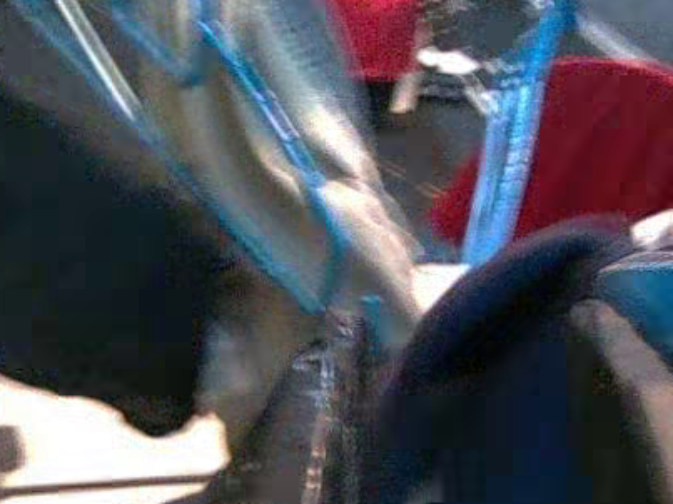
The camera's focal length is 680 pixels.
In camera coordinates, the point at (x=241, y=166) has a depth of 31.4 cm.
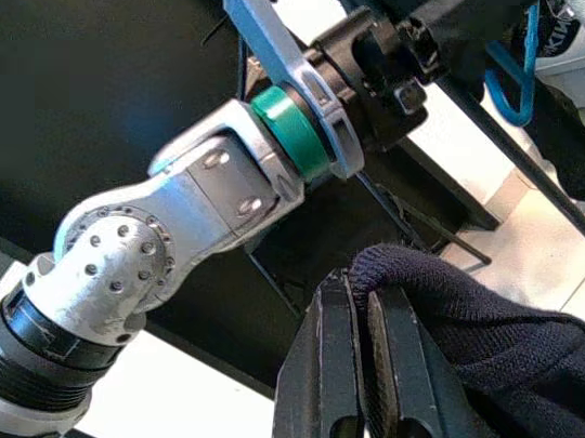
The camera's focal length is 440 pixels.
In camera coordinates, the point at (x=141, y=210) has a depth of 20.2 cm.
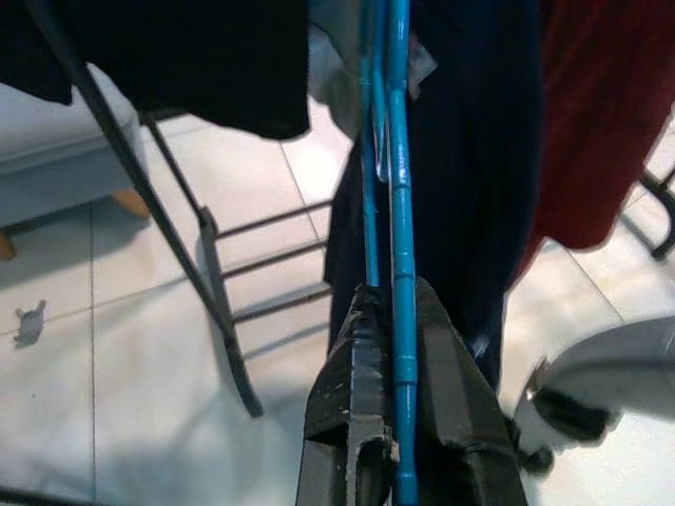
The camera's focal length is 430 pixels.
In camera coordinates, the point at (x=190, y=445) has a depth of 75.9 cm.
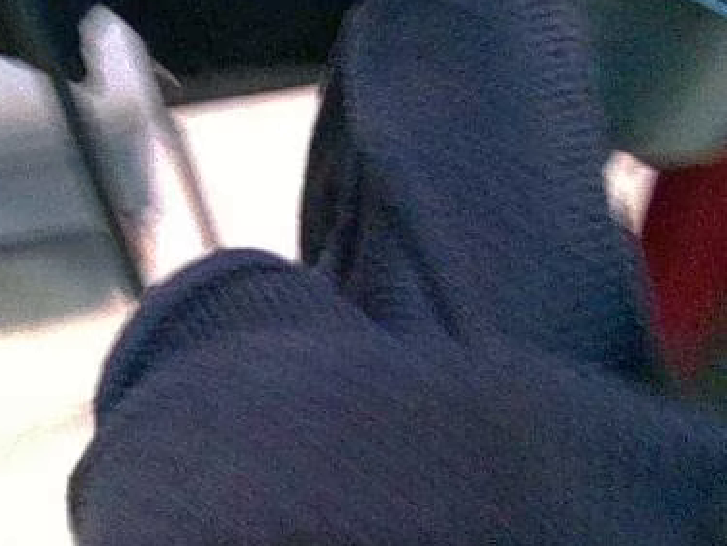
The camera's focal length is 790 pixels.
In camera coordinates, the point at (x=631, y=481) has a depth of 6.5 cm.
